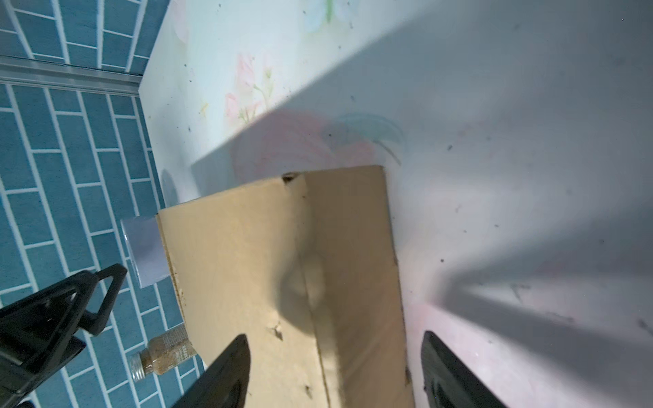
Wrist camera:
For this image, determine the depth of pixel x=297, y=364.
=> about 10.1 centimeters
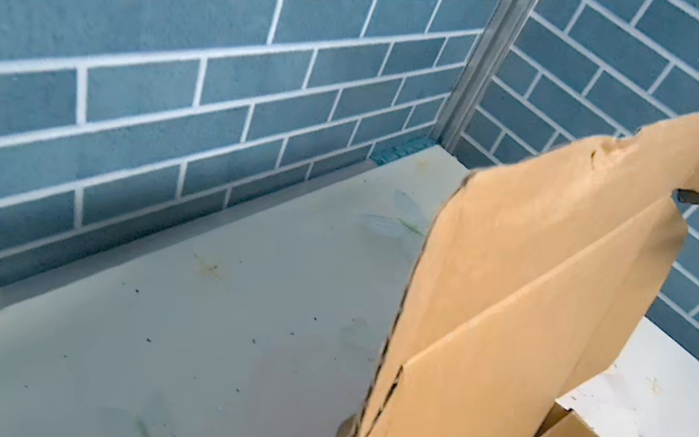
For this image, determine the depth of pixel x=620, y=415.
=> about 49.4 centimeters
